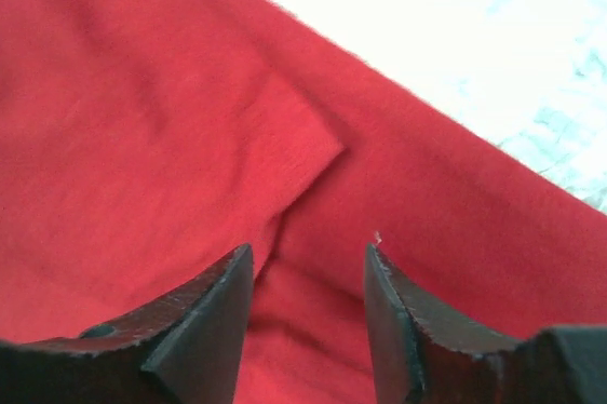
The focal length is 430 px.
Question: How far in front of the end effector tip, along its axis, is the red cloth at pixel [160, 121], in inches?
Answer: About 2.6 inches, forward only.

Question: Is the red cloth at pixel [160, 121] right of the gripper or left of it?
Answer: Going by the photo, left.

